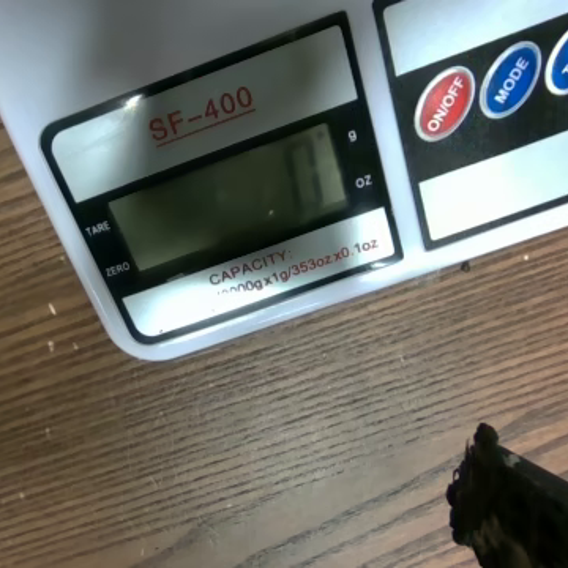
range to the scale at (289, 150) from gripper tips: 7 cm.
